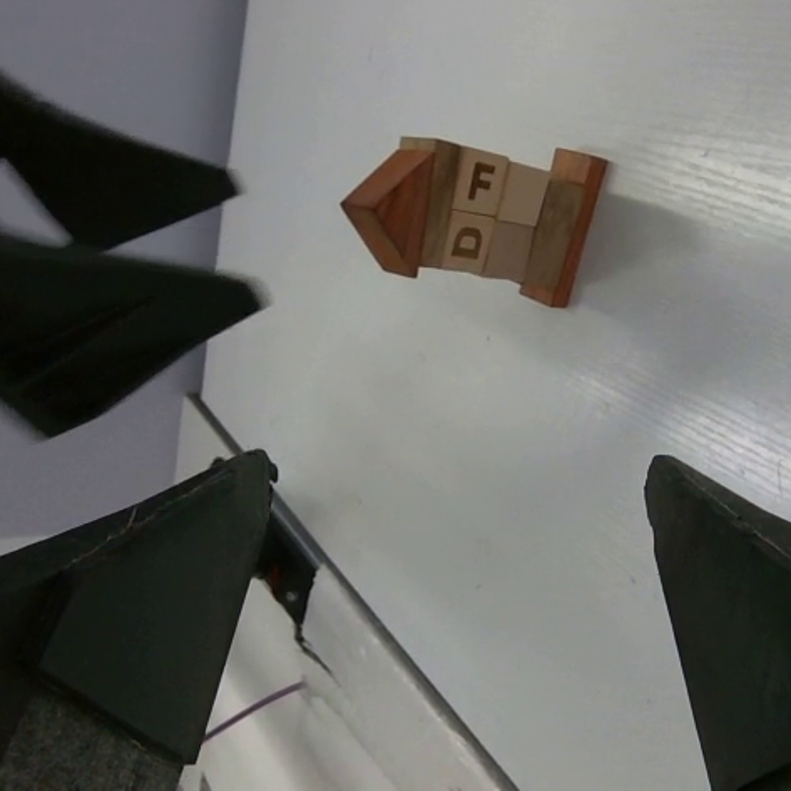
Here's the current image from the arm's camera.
[INFO] the tan wooden block at pixel <484, 171> distance to camera (millimeters): 322
[INFO] lateral correction for the tan wooden block at pixel <484, 171> (millimeters; use signs: + is right): +6
